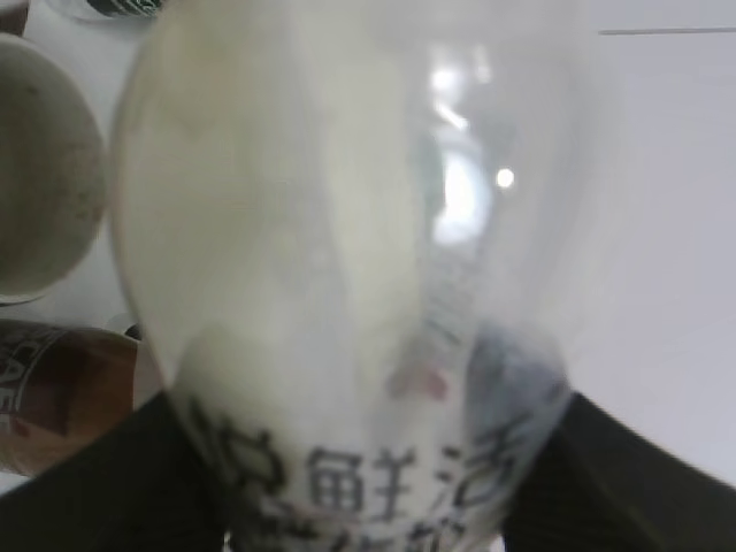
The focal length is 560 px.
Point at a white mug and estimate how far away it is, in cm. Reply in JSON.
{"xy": [52, 169], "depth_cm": 20.3}
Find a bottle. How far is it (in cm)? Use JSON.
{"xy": [73, 384], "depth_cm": 19.3}
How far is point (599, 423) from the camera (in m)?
0.083
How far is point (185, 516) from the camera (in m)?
0.076
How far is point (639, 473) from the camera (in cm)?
7.0
